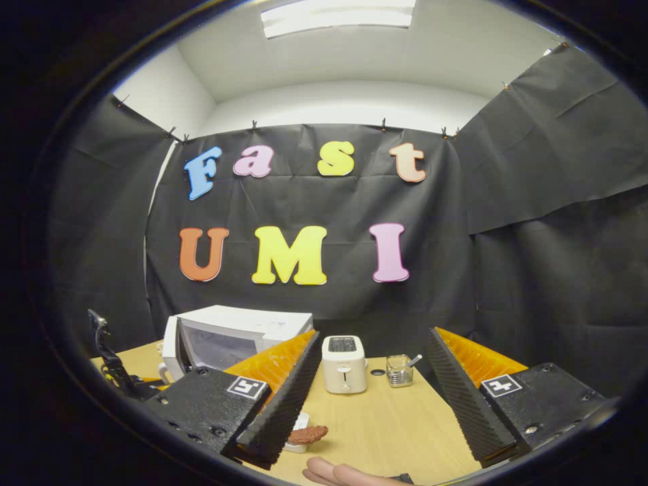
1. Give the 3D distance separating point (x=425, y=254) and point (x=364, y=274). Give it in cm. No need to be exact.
approx. 32cm
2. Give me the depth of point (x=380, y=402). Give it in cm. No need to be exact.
approx. 43cm
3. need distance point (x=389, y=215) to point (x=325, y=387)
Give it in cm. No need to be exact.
approx. 89cm
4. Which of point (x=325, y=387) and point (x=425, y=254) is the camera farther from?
point (x=425, y=254)
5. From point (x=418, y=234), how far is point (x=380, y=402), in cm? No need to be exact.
approx. 84cm
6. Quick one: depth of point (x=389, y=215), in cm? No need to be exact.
approx. 103cm
